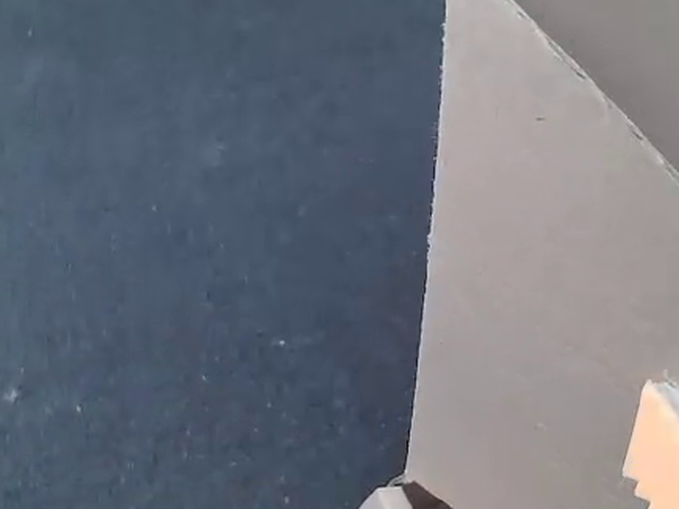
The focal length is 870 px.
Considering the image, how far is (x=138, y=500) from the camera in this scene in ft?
0.85

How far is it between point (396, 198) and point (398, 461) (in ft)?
0.33

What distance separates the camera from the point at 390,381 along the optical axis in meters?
0.29

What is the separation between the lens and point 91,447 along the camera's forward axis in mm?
266

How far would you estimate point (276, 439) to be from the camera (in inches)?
10.87

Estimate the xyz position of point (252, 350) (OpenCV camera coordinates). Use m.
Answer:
(-0.029, 0.032, 0.289)

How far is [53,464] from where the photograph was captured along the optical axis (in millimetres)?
261

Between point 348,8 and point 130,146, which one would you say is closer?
point 130,146

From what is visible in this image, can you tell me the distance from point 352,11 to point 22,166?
158 mm

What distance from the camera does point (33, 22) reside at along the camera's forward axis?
345 millimetres

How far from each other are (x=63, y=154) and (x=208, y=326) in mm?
91

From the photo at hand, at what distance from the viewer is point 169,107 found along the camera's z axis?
0.33m

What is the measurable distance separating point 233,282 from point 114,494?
0.09 m

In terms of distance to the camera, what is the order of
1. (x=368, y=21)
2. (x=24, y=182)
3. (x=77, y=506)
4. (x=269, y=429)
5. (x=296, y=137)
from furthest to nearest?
(x=368, y=21) > (x=296, y=137) > (x=24, y=182) > (x=269, y=429) > (x=77, y=506)

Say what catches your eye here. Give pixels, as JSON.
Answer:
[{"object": "lid", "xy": [559, 339]}]

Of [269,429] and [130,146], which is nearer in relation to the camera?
[269,429]

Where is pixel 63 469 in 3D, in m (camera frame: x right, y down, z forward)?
(-0.089, 0.070, 0.261)

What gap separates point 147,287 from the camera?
0.968ft
